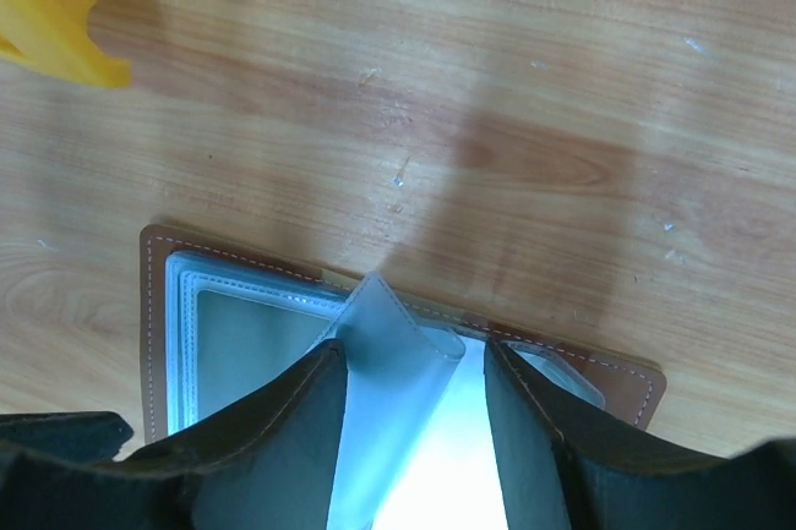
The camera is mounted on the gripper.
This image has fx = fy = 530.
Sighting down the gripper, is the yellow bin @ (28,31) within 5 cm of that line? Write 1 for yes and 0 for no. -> 0
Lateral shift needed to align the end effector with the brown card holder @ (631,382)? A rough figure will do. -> Right: 6 cm
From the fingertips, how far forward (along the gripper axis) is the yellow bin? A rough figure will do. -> 2 cm
